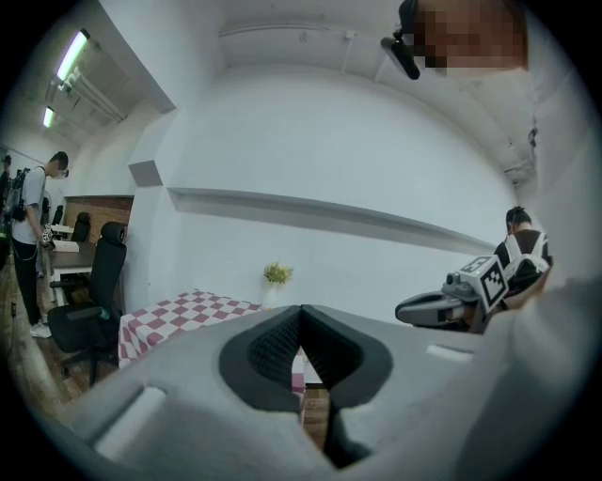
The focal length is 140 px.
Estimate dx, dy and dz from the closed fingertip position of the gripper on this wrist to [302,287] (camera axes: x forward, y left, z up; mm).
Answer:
(837, 3, -278)

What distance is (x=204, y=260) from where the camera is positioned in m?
0.929

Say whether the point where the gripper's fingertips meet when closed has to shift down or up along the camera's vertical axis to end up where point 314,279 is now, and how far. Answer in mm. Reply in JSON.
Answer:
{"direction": "down", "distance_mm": 227}

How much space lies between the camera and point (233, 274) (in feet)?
3.058

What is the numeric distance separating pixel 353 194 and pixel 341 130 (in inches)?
20.64

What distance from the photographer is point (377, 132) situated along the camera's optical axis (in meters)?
0.882

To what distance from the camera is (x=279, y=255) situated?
956 millimetres

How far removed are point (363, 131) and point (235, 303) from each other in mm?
1551

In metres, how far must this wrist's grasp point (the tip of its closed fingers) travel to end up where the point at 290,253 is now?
0.856

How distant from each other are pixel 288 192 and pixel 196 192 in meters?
0.707

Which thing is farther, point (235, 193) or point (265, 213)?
point (265, 213)

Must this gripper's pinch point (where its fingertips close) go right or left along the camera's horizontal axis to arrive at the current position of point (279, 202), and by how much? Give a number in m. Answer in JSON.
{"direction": "left", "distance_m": 0.158}

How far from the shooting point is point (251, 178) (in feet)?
2.697

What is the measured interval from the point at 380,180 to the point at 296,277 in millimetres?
876

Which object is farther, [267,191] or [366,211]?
[366,211]

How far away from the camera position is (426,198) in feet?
2.830

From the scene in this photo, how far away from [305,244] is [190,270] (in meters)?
0.904

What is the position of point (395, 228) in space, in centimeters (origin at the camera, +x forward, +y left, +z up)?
(100.7, -74.3, 8.1)

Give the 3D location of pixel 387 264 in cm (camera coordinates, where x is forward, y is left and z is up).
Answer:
(98.4, -65.3, -19.6)

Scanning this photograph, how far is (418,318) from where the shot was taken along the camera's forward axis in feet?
0.529

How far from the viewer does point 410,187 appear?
33.90 inches

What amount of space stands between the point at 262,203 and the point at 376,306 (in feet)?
3.784

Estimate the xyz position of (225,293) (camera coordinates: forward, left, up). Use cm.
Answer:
(91.9, 55.2, -39.7)

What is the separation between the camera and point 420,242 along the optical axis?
1.010 meters
